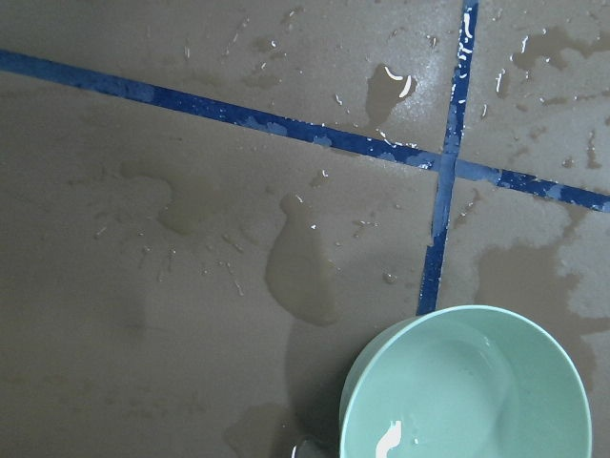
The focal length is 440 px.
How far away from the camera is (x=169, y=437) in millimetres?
214

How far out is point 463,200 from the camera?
248 mm

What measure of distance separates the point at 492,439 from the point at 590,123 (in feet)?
0.630

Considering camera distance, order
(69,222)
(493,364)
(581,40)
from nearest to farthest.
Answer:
(69,222)
(493,364)
(581,40)

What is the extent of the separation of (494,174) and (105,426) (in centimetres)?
24.1

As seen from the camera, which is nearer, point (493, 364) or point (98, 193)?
point (98, 193)

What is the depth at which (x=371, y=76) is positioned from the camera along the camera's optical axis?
24.2 centimetres

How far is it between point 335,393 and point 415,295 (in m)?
0.067

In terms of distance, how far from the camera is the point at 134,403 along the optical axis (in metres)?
0.212

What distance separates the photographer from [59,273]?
20.8 cm

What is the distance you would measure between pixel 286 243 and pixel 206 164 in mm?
57

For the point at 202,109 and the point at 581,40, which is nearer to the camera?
the point at 202,109

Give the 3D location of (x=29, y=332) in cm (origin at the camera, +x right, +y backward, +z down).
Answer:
(-12.8, -20.5, 4.7)

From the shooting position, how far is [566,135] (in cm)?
26.2

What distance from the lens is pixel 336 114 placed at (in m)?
0.237

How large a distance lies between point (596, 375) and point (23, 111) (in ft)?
1.108

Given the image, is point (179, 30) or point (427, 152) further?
point (427, 152)

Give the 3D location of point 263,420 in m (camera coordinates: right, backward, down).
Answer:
(-0.021, -0.222, 0.094)

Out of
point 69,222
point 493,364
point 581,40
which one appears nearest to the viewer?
point 69,222

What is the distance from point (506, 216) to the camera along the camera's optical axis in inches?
9.93

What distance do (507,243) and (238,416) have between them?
0.568 feet

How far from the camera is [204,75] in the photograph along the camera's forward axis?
0.225 m

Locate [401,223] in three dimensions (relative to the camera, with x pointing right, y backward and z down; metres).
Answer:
(0.052, -0.241, -0.004)
